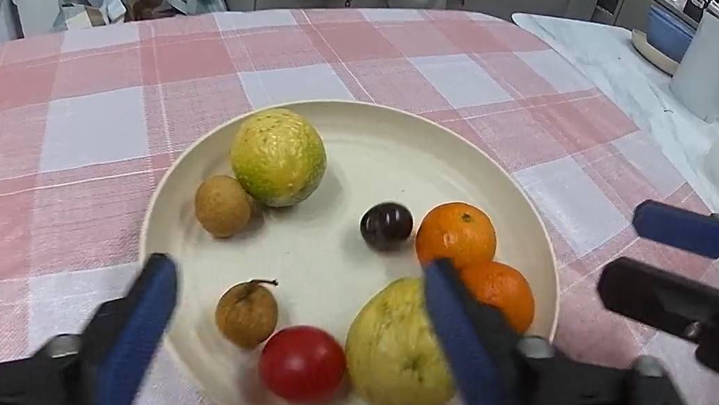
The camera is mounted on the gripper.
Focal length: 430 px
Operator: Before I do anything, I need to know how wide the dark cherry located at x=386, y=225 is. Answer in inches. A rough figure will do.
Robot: Best guess: 1 in.
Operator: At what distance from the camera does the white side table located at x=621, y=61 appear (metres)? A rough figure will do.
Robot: 0.73 m or so.
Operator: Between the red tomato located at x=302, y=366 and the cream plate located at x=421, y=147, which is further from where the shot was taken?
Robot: The cream plate is deeper.
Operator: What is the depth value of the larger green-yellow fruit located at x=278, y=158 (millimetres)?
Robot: Estimated at 201 mm.
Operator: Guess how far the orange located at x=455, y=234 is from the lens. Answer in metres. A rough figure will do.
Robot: 0.19 m from the camera.
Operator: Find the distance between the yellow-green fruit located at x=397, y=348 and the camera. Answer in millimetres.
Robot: Depth: 130 mm.
